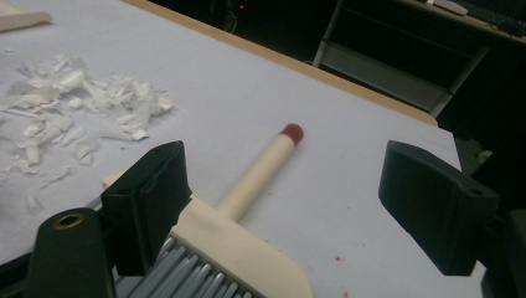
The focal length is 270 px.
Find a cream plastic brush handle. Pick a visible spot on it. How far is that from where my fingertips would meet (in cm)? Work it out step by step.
Where the fingertips would meet: at (283, 164), depth ≈ 11.2 cm
Cream plastic brush handle: at (236, 201), depth ≈ 21.5 cm
Forward = object depth − fingertip depth = 21.5 − 11.2 = 10.3 cm
Right of the fingertips ≈ -3.0 cm
Down from the fingertips ≈ 3.6 cm
Total distance = √(forward² + right² + down²) = √(10.3² + (-3.0)² + 3.6²) = 11.3 cm
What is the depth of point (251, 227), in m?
0.208
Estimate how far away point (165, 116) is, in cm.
28.4
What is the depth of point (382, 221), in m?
0.244
